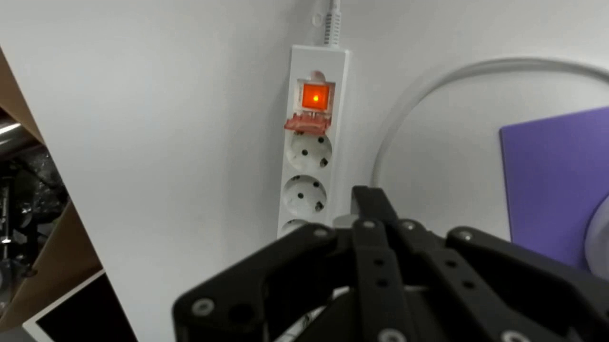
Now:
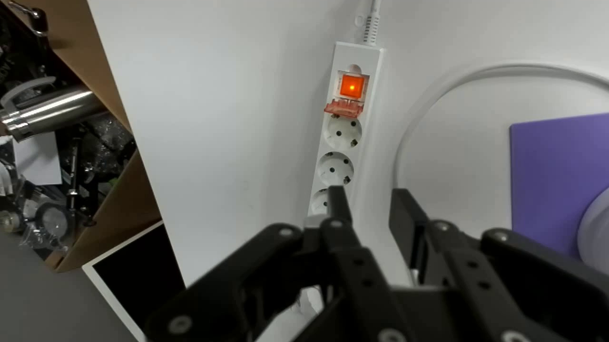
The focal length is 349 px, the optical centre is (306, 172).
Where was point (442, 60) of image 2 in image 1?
[416, 59]
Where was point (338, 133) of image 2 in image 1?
[304, 152]
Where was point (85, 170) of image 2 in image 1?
[23, 211]
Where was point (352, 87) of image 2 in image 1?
[316, 98]
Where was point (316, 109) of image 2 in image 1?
[275, 127]
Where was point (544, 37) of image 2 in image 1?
[529, 26]
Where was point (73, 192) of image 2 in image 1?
[5, 239]
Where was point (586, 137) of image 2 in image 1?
[585, 137]
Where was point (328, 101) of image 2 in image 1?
[288, 117]
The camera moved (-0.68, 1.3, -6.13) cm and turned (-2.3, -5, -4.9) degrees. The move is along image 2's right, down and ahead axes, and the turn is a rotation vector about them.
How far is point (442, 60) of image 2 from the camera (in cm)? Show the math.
In image 1: (416, 59)
Lens distortion: small
Corrected for the turn = (416, 59) rotated by (2.3, 5, 4.9) degrees = (463, 51)
Parallax in x = 463 - 442 = 21 px
Pixels from centre = 463 - 306 = 157 px
Depth = (focal length * move right - pixels from centre * move ahead) / parallax = (349 * (-0.68) - 157 * (-6.13)) / 21 = (-237.32 - (-962.41)) / 21 = 725.09 / 21 = 34.5 cm
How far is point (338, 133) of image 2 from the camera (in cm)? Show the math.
In image 1: (304, 152)
Lens distortion: small
Corrected for the turn = (304, 152) rotated by (2.3, 5, 4.9) degrees = (337, 139)
Parallax in y = 139 - 133 = 6 px, too small to triangulate
Depth by eye ≈ 36.2 cm
